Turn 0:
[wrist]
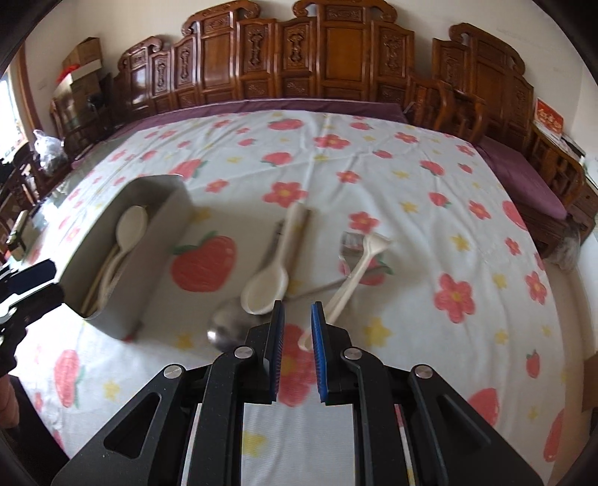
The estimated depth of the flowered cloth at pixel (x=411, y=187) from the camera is 30.8 cm.
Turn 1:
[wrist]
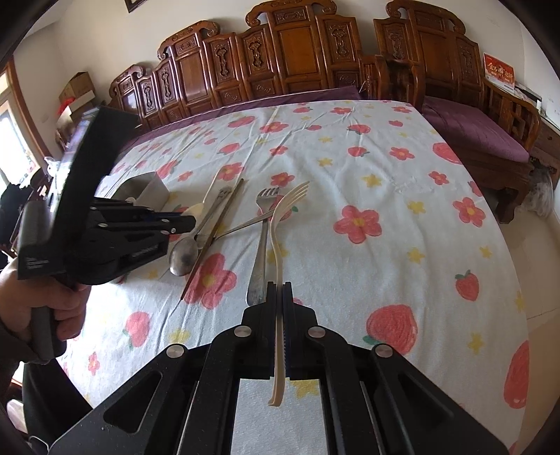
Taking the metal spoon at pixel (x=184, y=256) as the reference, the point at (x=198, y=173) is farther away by 14.4 cm.
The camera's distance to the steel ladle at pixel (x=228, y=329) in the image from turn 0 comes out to 19.0 cm.
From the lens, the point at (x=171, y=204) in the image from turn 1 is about 34.9 cm away.
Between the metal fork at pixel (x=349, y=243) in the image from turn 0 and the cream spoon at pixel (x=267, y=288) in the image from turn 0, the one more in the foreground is the cream spoon.
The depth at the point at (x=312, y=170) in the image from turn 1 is 31.8 cm.
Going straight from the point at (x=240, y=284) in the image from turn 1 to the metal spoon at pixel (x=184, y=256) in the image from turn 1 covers 8.6 cm.
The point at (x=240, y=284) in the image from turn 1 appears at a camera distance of 22.0 cm.
